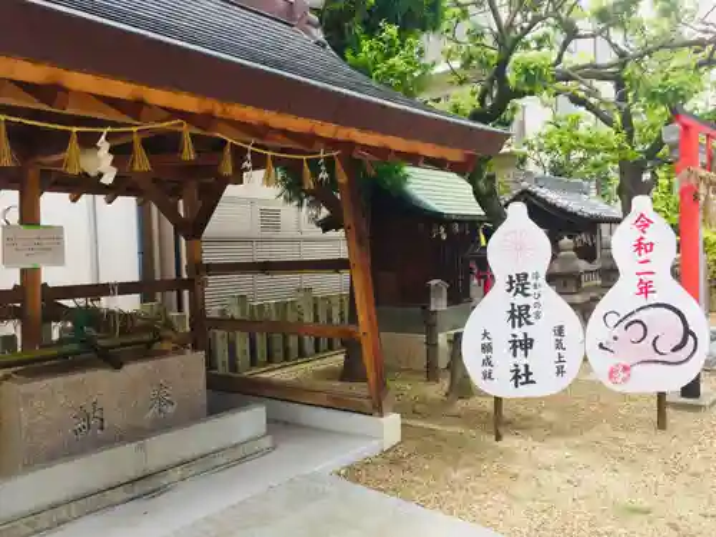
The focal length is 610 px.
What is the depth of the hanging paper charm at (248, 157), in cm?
570.7
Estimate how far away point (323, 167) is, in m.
6.375
